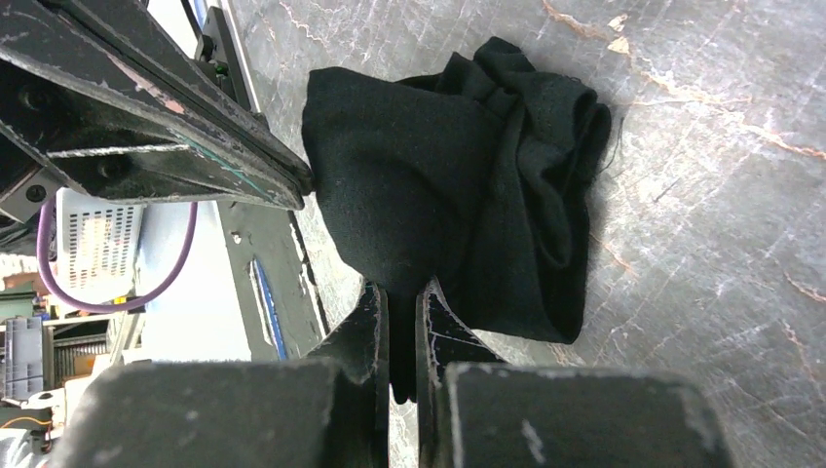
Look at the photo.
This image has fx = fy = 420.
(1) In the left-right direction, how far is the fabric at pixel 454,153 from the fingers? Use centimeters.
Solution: right 1.6 centimeters
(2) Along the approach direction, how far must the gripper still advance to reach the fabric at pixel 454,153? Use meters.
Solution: approximately 0.026 meters
